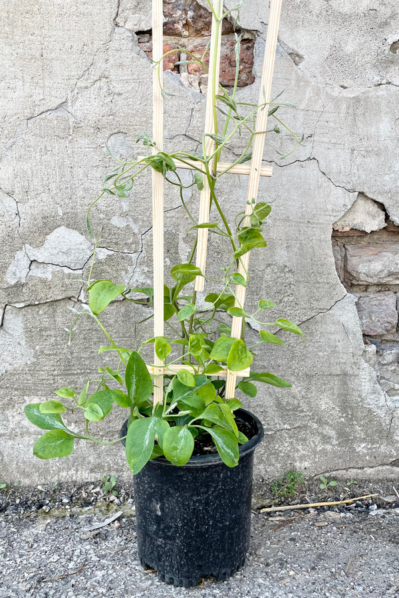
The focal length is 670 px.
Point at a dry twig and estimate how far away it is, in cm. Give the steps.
Location: (315, 505)
Edge pixels: (261, 511), (376, 496)
Span in pixels = √((376 − 261)² + (511 − 496)²) = 116 px
True span ≈ 16.9 cm
Depth = focal length × true span ÷ span in pixels = 670 × 16.9 ÷ 116 = 97.6 cm
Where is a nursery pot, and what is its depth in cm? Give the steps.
Location: (197, 513)
Edge pixels: (161, 579), (249, 412)
Span in pixels = √((249 − 161)² + (579 − 412)²) = 189 px
True span ≈ 22.3 cm
Depth = focal length × true span ÷ span in pixels = 670 × 22.3 ÷ 189 = 79.1 cm
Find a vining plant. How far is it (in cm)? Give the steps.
Location: (181, 314)
Edge pixels: (134, 470), (237, 35)
Span in pixels = √((237 − 134)² + (470 − 35)²) = 447 px
True span ≈ 51.0 cm
Depth = focal length × true span ÷ span in pixels = 670 × 51.0 ÷ 447 = 76.4 cm
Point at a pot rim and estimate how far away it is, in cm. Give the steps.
Location: (215, 456)
Edge pixels: (147, 464), (263, 428)
Span in pixels = √((263 − 147)² + (464 − 428)²) = 121 px
True span ≈ 14.0 cm
Depth = focal length × true span ÷ span in pixels = 670 × 14.0 ÷ 121 = 77.5 cm
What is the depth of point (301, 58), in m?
0.919
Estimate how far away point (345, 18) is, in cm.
91.4
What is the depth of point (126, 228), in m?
0.936
